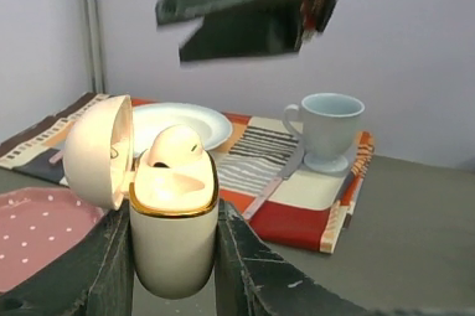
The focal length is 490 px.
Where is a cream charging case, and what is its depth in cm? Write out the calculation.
Location: (174, 201)
Edges: (91, 106), (211, 267)
Apparent span = sqrt((211 - 91)**2 + (267 - 106)**2) = 201 px
True span ~ 5.0 cm
Distance from the camera = focal length * true span / apparent span = 490 * 5.0 / 201 = 12.2 cm
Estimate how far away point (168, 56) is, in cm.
94.1
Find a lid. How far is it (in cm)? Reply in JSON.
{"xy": [97, 150], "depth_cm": 11.0}
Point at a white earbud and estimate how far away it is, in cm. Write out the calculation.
Location: (177, 145)
Edges: (149, 155), (199, 139)
Apparent span = sqrt((199 - 149)**2 + (155 - 139)**2) = 52 px
True span ~ 1.5 cm
Distance from the camera = focal length * true span / apparent span = 490 * 1.5 / 52 = 14.1 cm
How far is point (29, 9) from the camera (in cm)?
84.0
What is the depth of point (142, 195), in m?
0.118
